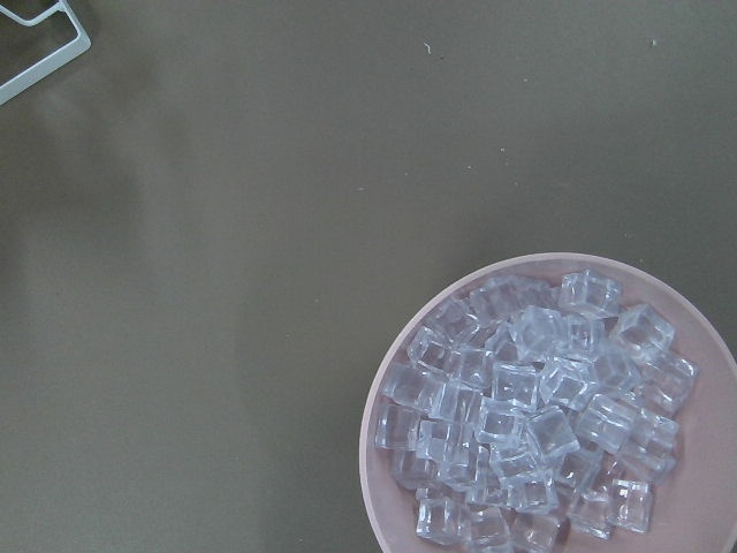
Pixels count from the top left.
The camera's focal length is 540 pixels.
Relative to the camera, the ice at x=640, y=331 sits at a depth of 0.290 meters.
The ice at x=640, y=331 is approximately 0.030 meters in width.
